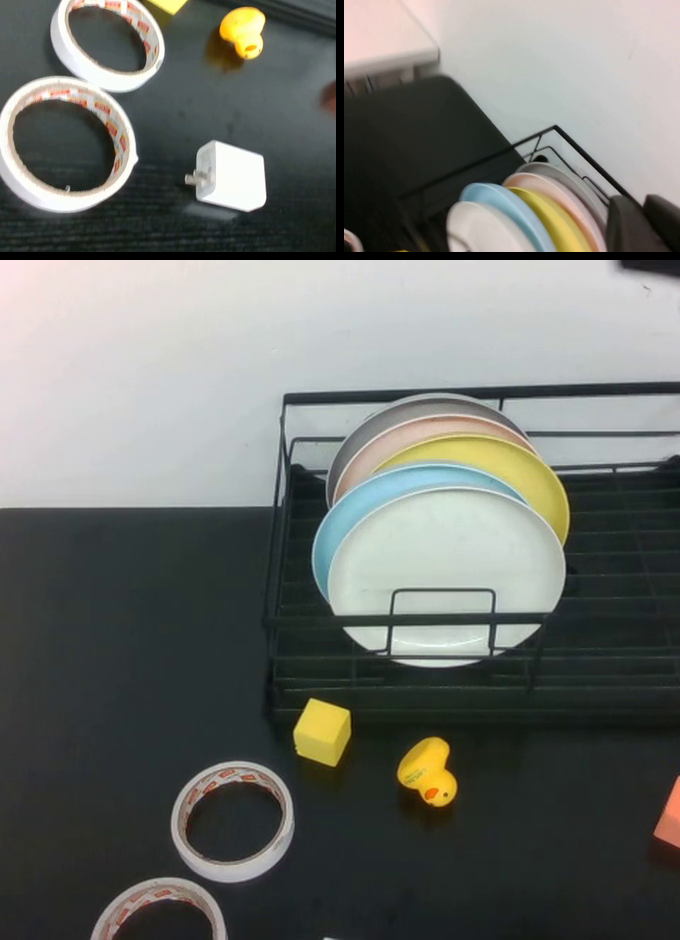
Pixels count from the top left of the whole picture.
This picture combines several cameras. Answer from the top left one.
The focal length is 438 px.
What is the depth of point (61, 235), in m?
0.291
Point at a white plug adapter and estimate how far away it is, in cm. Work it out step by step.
Pixel: (231, 176)
Edge pixels: (196, 167), (266, 185)
Size in pixels = sqrt((266 - 196)^2 + (185 - 167)^2) = 72 px
True size ≈ 6.1 cm
Distance from the camera = focal length * true size / size in pixels = 438 * 6.1 / 72 = 37.1 cm
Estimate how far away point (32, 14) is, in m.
0.353
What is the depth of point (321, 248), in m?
0.429
